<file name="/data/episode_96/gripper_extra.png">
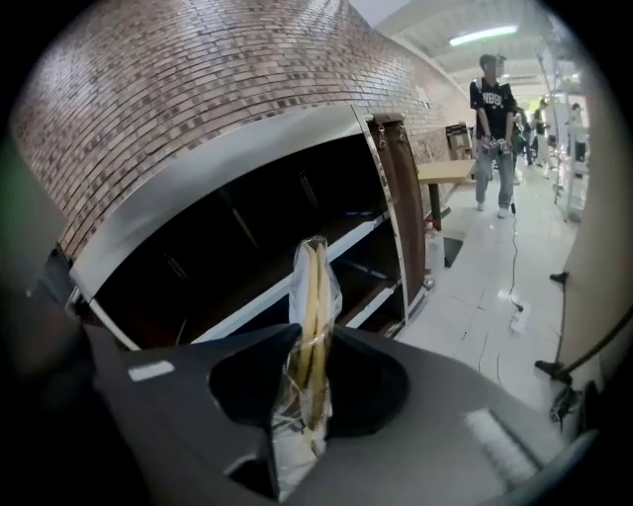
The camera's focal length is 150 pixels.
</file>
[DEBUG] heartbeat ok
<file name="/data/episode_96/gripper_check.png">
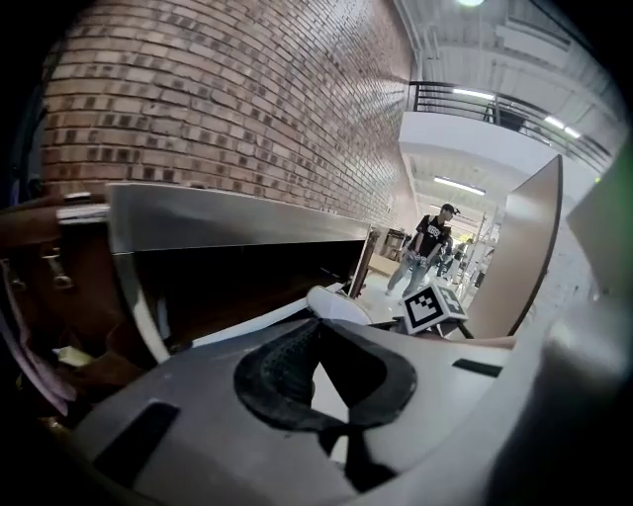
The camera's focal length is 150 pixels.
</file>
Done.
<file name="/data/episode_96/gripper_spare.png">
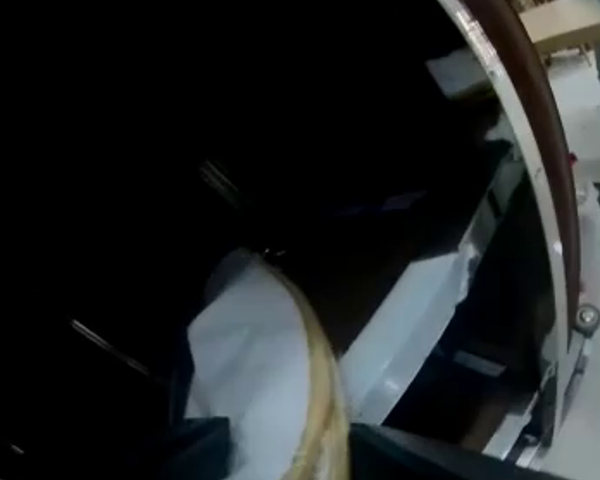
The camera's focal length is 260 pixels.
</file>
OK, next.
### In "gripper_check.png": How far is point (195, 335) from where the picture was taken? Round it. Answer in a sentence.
It's about 25 centimeters away.

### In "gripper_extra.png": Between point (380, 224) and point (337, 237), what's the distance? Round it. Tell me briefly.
About 17 centimeters, straight-line.

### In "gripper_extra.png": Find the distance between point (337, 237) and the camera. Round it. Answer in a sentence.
Point (337, 237) sits about 40 centimeters away.

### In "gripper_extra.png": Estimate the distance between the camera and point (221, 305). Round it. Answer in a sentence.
It's about 35 centimeters away.

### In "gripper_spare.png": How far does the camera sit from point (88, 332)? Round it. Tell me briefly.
About 35 centimeters.

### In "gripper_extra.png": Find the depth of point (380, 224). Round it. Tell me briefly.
Roughly 46 centimeters.

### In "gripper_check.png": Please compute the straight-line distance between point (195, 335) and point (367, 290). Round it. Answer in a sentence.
I get 257 centimeters.

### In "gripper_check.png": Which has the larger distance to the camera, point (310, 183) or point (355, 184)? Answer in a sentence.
It's point (355, 184).

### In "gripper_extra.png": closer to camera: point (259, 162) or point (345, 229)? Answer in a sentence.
I'd say point (259, 162).

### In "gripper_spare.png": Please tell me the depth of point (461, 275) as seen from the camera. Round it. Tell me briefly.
11 centimeters, roughly.

